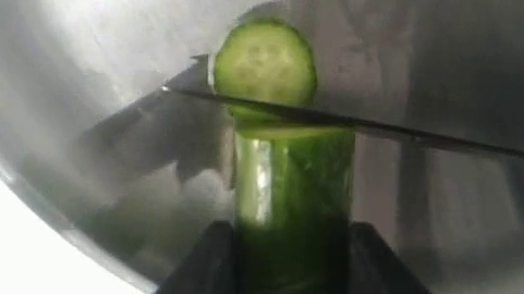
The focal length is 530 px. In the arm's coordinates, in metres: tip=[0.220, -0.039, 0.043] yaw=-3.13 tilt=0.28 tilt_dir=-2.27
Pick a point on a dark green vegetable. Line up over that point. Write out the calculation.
Dark green vegetable: pixel (291, 253)
Where the gripper would land: (291, 261)
Offset right in the image: about -0.004 m
Offset up in the image: about 0.009 m
Image right, in the arm's axes = (cos(yaw), sin(yaw)) = (cos(-3.13), sin(-3.13)) = (-1.000, -0.012)
Image up, in the arm's axes = (-sin(yaw), cos(yaw)) = (0.012, -1.000)
Move = offset right * image right + offset up * image up = -0.004 * (-1.000, -0.012) + 0.009 * (0.012, -1.000) = (0.004, -0.009) m
Goal = tip + move = (0.220, -0.039) + (0.004, -0.009) = (0.224, -0.048) m
Distance to move = sqrt(0.004^2 + (-0.009)^2) = 0.010 m
Lined up before moving (within 0.02 m)? 0.010 < 0.02, so yes
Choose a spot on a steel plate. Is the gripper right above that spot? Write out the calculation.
Steel plate: pixel (69, 2)
Where the gripper would land: (291, 261)
Offset right in the image: about -0.048 m
Offset up in the image: about 0.058 m
Image right, in the arm's axes = (cos(yaw), sin(yaw)) = (cos(-3.13), sin(-3.13)) = (-1.000, -0.012)
Image up, in the arm's axes = (-sin(yaw), cos(yaw)) = (0.012, -1.000)
Move = offset right * image right + offset up * image up = -0.048 * (-1.000, -0.012) + 0.058 * (0.012, -1.000) = (0.049, -0.057) m
Goal = tip + move = (0.220, -0.039) + (0.049, -0.057) = (0.269, -0.096) m
Distance to move = sqrt(0.049^2 + (-0.057)^2) = 0.075 m
Lined up (within 0.02 m)? 0.075 >= 0.02, so no
